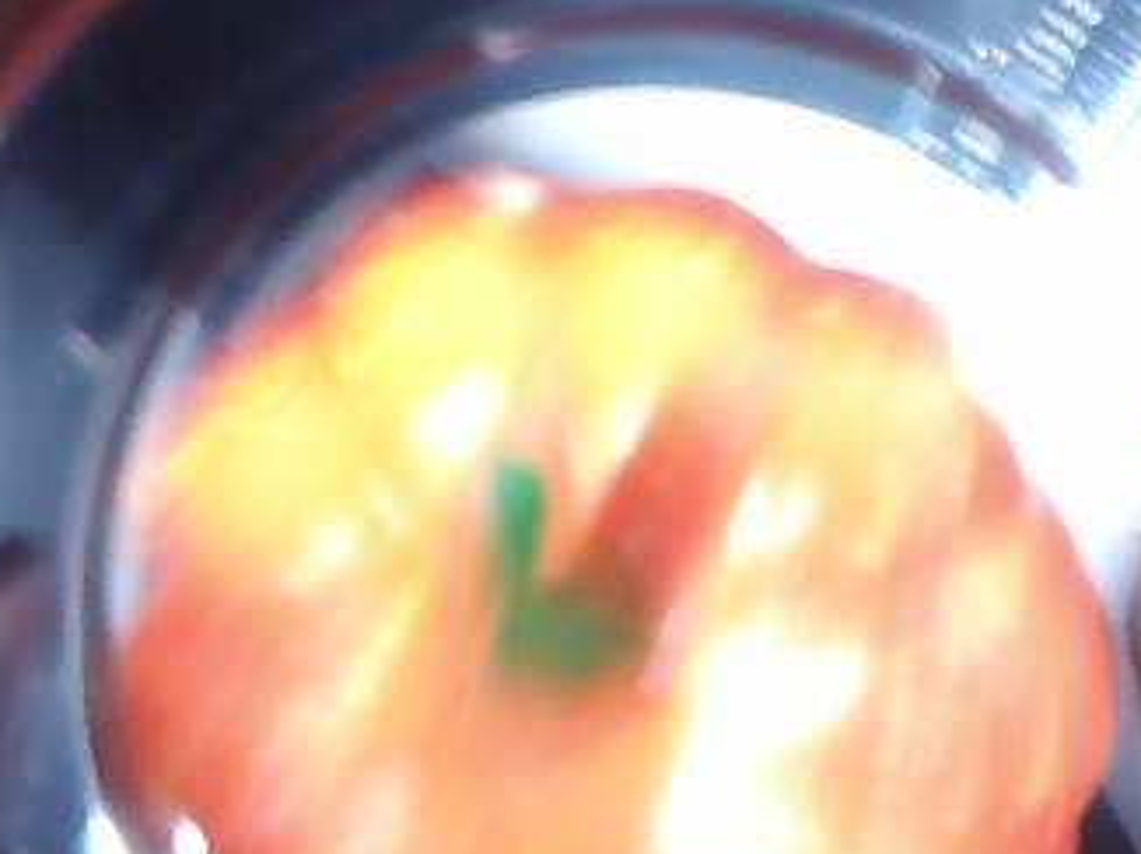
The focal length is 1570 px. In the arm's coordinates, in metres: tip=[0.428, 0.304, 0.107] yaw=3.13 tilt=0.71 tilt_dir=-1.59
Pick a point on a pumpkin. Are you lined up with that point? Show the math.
Pumpkin: pixel (614, 642)
Going straight down, the gripper lands at: (586, 572)
Error right in the picture ~ 0.001 m
Error up in the picture ~ -0.007 m
Picture right, in the arm's axes = (cos(yaw), sin(yaw)) = (cos(3.13), sin(3.13)) = (-1.000, 0.012)
Picture up, in the arm's axes = (-sin(yaw), cos(yaw)) = (-0.012, -1.000)
Move = error right * picture right + error up * picture up = 0.001 * (-1.000, 0.012) + (-0.007) * (-0.012, -1.000) = (-0.001, 0.007) m
Target = tip + move = (0.428, 0.304) + (-0.001, 0.007) = (0.427, 0.311) m
Distance to move = sqrt((-0.001)**2 + 0.007**2) = 0.007 m
Lined up (within 0.02 m)? 0.007 < 0.02, so yes
